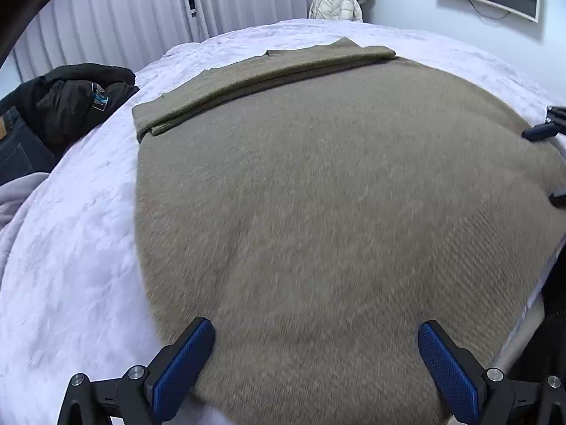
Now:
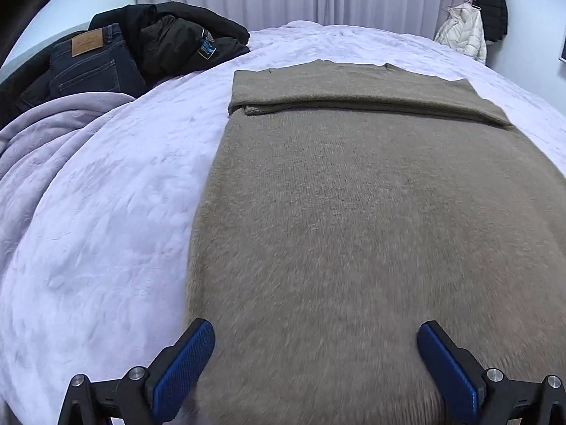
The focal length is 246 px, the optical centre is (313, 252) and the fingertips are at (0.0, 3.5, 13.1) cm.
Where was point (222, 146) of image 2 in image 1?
[140, 167]
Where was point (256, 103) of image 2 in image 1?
[159, 120]
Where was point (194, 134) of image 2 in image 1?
[114, 172]
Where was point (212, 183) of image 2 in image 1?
[140, 195]
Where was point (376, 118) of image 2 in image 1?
[269, 93]
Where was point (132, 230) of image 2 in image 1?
[86, 269]
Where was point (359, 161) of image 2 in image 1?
[266, 128]
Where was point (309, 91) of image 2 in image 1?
[203, 94]
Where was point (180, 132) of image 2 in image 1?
[100, 177]
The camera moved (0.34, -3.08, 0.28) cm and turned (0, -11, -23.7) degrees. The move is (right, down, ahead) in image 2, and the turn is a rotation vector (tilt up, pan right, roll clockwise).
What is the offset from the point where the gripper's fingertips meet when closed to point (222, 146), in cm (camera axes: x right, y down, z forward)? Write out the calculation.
Same point in image 1: (140, 167)
Lens distortion: too large to triangulate
Estimated depth ≈ 19.5 cm
Right of the camera ≈ -8.2 cm
Down from the camera ≈ -9.5 cm
From the fingertips = (right, down, depth) - fingertips = (-8.2, -9.5, 19.5) - (0.0, 3.5, 13.1) = (-8.2, -13.0, 6.4) cm
If I closed now, would that point be between the fingertips? no
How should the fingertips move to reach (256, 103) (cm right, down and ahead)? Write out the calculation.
Same point in image 1: (159, 120)
Lens distortion: too large to triangulate
Estimated depth ≈ 23.6 cm
Right of the camera ≈ -6.4 cm
Down from the camera ≈ -16.9 cm
From the fingertips = (right, down, depth) - fingertips = (-6.4, -16.9, 23.6) - (0.0, 3.5, 13.1) = (-6.4, -20.4, 10.5) cm
If I closed now, would that point be between the fingertips? no
